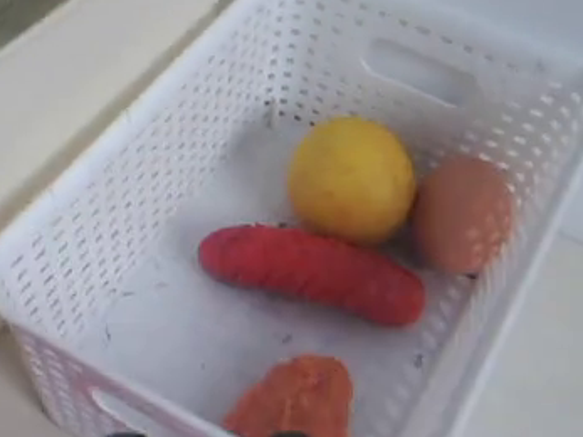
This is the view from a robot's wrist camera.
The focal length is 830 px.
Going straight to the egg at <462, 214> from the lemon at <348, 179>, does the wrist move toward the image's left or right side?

Right.

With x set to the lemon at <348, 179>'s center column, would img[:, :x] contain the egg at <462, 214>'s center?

No.

